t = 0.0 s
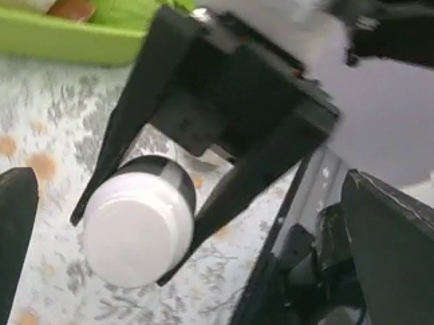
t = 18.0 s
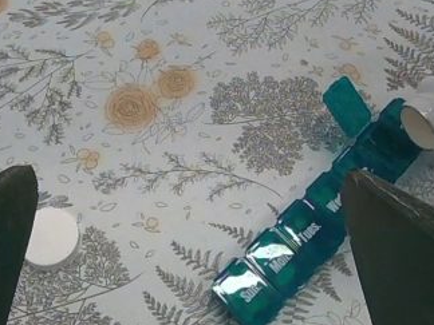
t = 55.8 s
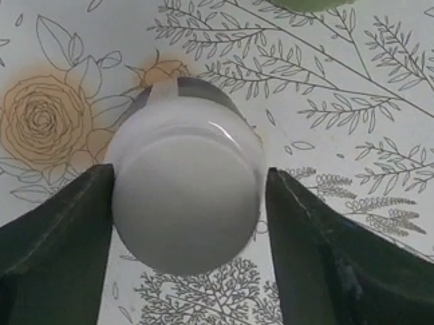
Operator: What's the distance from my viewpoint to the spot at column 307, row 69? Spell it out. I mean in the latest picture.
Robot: twenty-two centimetres
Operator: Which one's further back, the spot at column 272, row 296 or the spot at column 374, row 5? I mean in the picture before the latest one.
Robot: the spot at column 374, row 5
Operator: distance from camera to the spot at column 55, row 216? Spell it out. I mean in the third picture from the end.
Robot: forty-nine centimetres
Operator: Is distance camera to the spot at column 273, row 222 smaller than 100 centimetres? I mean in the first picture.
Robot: yes
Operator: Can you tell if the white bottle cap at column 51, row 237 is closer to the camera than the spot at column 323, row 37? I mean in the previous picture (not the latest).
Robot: yes
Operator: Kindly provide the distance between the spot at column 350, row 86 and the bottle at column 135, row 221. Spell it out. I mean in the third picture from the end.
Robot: sixty-one centimetres
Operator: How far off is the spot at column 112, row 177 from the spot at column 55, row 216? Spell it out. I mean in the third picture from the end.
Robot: twenty-seven centimetres
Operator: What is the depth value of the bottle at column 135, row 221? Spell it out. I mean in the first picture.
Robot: twenty-two centimetres
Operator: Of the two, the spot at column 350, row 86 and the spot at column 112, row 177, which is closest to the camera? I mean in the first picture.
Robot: the spot at column 112, row 177
